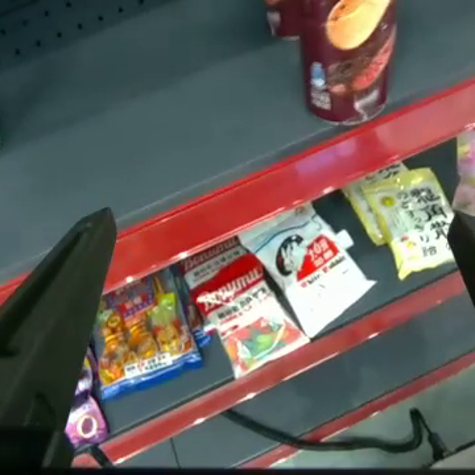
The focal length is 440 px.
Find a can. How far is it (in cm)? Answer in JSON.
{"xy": [348, 27], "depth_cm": 27.3}
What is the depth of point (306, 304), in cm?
69.8
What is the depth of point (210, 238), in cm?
33.8
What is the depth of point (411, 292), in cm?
69.9
